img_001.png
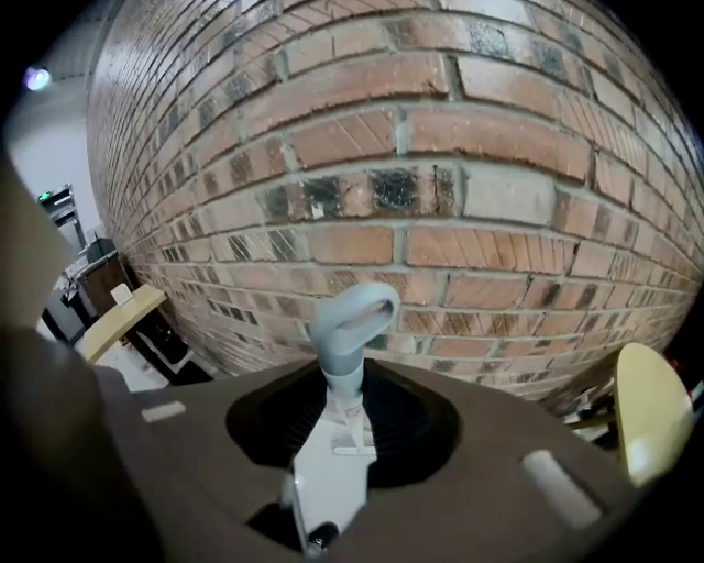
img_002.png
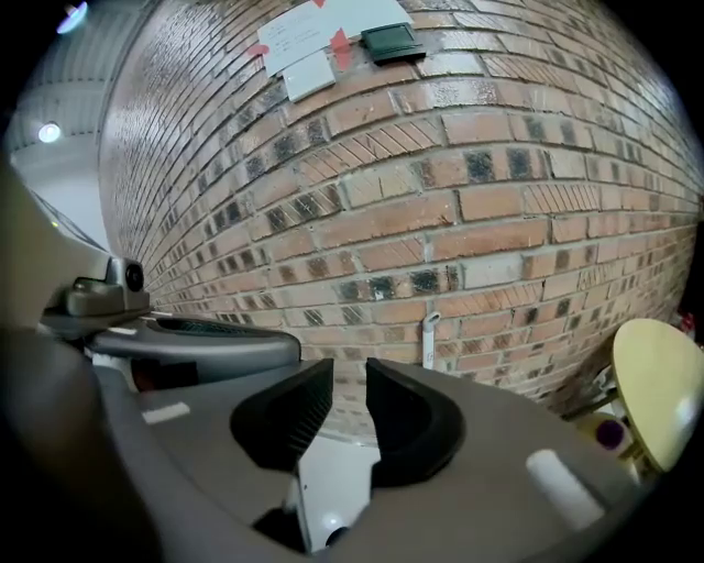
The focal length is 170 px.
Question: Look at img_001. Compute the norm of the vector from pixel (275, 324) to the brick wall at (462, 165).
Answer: 41.9 centimeters.

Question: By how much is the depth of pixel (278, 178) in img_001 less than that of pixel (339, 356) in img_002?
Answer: 25.2 centimeters.

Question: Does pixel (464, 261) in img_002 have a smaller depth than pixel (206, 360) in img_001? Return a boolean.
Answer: True

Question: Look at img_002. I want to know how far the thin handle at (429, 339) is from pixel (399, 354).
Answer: 9.0 centimeters.

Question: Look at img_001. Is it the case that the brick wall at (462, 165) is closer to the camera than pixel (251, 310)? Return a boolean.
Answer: True

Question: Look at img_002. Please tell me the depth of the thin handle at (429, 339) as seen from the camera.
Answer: 32.2 centimeters.

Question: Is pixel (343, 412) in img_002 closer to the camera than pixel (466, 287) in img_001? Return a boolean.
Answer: False

